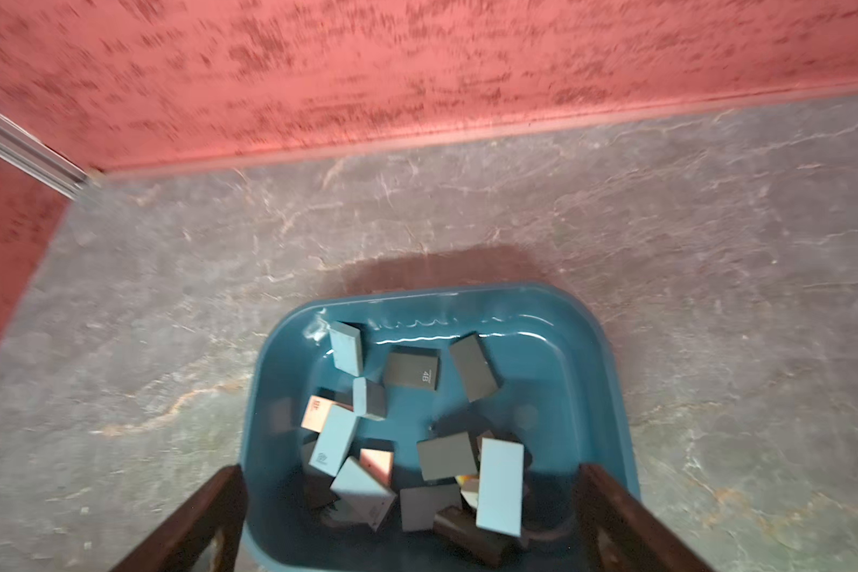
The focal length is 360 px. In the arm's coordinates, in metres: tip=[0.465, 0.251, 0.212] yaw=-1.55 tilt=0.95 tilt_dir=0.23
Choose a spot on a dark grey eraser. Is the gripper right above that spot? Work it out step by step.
Dark grey eraser: at (467, 348)
Where the gripper would land: (475, 481)
Gap right in the picture ≈ -0.005 m
Gap up in the picture ≈ 0.089 m
Picture right, in the arm's axes = (cos(yaw), sin(yaw)) = (cos(-1.55), sin(-1.55)) = (0.021, -1.000)
Picture up, in the arm's axes = (-sin(yaw), cos(yaw)) = (1.000, 0.021)
Move = gap right × picture right + gap up × picture up = -0.005 × (0.021, -1.000) + 0.089 × (1.000, 0.021) = (0.089, 0.007) m
New position = tip + move = (0.465, 0.251) + (0.089, 0.007) = (0.554, 0.258) m
Distance to move = √(0.089² + 0.007²) = 0.089 m
Lined up (within 0.02 m)? 0.089 ≥ 0.02, so no
